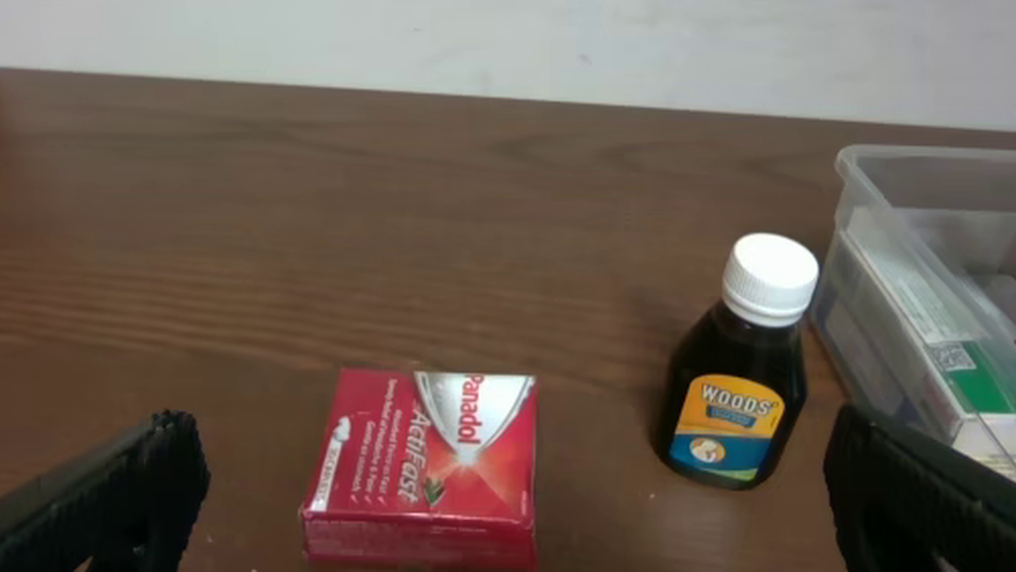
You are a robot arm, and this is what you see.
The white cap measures 2.9 cm across.
